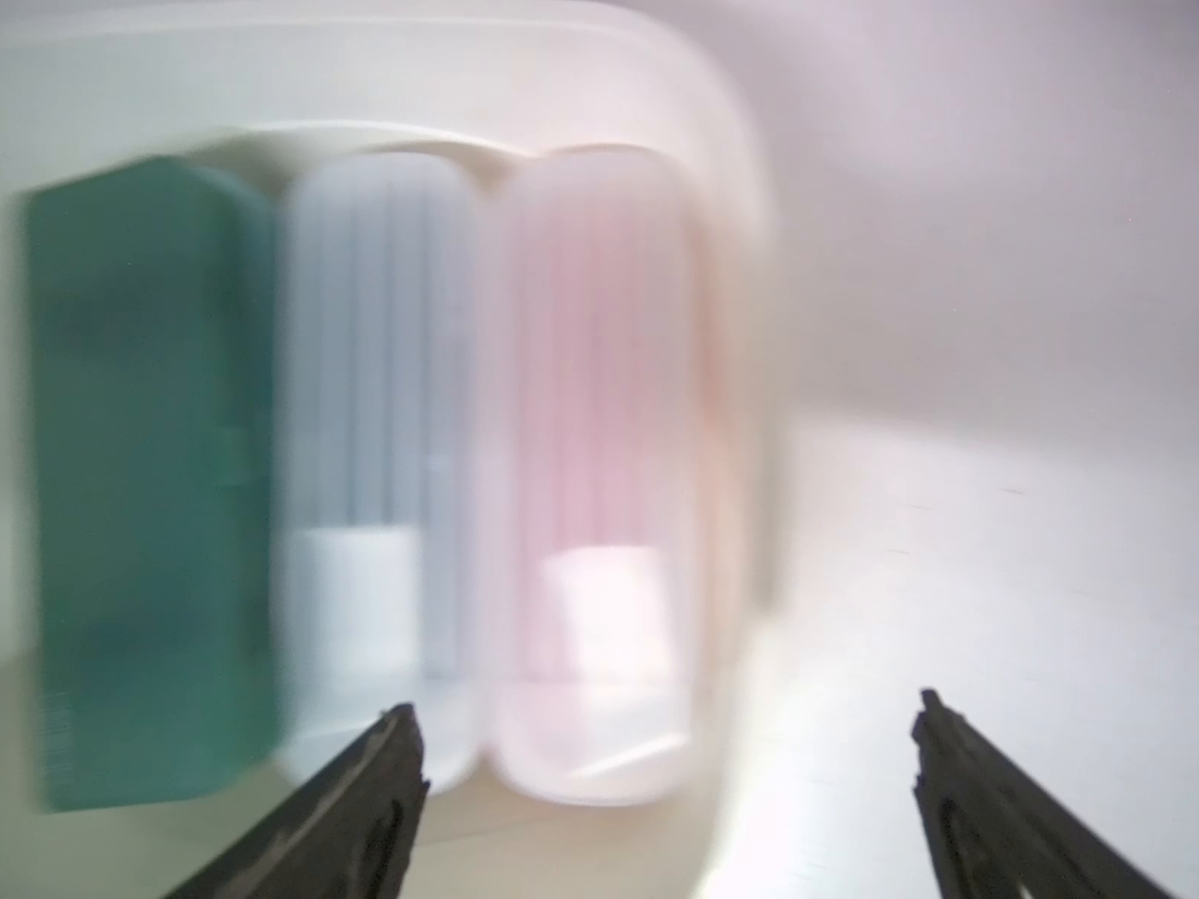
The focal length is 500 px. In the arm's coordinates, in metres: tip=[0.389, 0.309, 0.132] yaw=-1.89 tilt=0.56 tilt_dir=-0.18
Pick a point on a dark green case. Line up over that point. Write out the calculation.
Dark green case: at (149, 241)
Where the gripper would land: (684, 603)
Gap right in the image ≈ -0.188 m
Gap up in the image ≈ 0.125 m
Image right, in the arm's axes = (cos(yaw), sin(yaw)) = (cos(-1.89), sin(-1.89)) = (-0.314, -0.949)
Image up, in the arm's axes = (-sin(yaw), cos(yaw)) = (0.949, -0.314)
Move = gap right × image right + gap up × image up = -0.188 × (-0.314, -0.949) + 0.125 × (0.949, -0.314) = (0.178, 0.139) m
New position = tip + move = (0.389, 0.309) + (0.178, 0.139) = (0.567, 0.448) m
Length of the move = √(0.178² + 0.139²) = 0.226 m
Lined up to begin with (within 0.02 m)? 0.226 ≥ 0.02, so no
